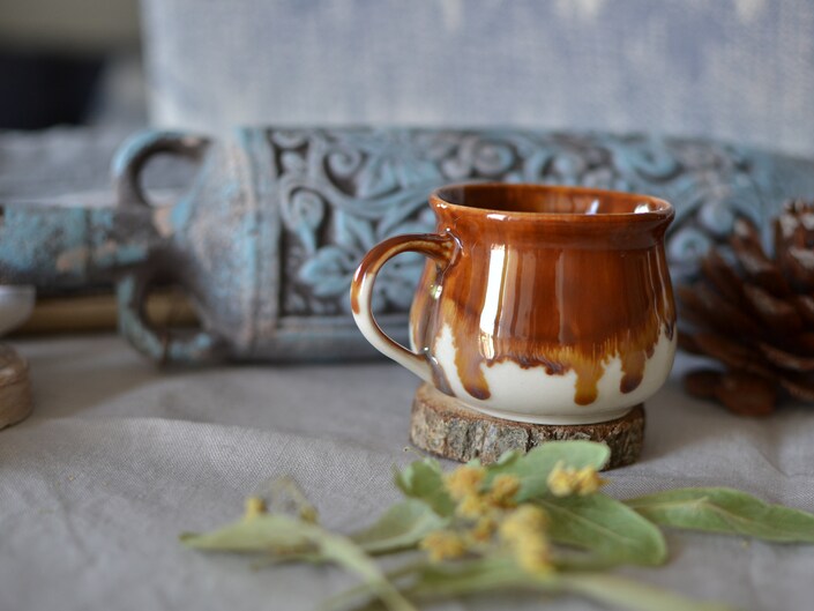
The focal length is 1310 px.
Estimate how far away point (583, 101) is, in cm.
63.5
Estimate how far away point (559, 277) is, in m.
0.37
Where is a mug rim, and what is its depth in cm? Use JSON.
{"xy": [557, 216], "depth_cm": 36.1}
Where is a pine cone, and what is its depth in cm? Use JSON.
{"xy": [784, 312], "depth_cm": 43.1}
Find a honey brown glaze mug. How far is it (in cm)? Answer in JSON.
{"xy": [536, 302], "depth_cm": 36.8}
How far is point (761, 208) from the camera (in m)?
0.49
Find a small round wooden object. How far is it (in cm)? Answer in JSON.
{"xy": [510, 434], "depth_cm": 37.9}
